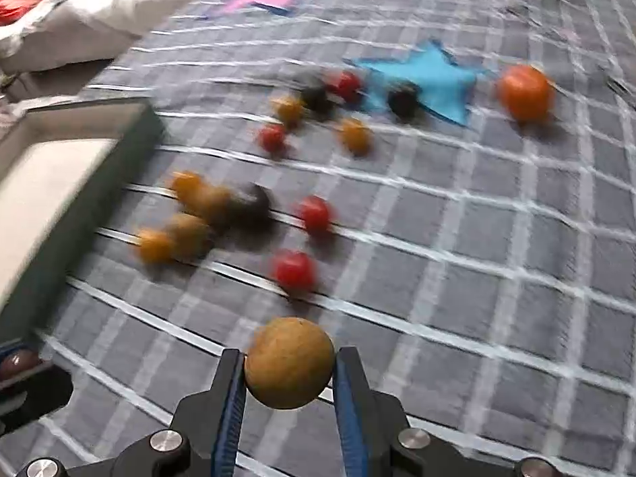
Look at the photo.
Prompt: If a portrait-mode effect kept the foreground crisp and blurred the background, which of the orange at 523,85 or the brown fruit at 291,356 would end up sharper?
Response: The brown fruit

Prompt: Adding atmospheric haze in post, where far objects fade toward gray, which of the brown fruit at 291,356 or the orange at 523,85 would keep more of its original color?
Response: The brown fruit

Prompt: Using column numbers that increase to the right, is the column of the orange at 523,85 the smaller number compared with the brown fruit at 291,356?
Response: No

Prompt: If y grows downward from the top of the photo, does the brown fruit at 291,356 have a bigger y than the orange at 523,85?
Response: Yes

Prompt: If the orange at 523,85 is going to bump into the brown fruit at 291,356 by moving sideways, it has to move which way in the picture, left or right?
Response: Left

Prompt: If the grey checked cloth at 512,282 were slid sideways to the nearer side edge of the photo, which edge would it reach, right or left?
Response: Right

